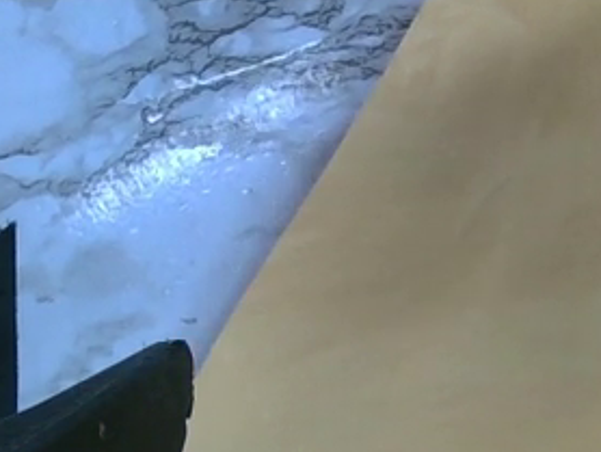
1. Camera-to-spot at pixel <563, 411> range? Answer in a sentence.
I'd say 32.9 cm.
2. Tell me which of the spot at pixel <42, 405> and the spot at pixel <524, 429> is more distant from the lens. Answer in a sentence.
The spot at pixel <524, 429>, it's more distant.
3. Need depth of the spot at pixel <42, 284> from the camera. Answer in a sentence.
I'd say 34.1 cm.
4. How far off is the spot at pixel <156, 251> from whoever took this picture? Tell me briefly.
About 33.8 cm from the camera.
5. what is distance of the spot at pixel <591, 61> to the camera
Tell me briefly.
30.5 cm.
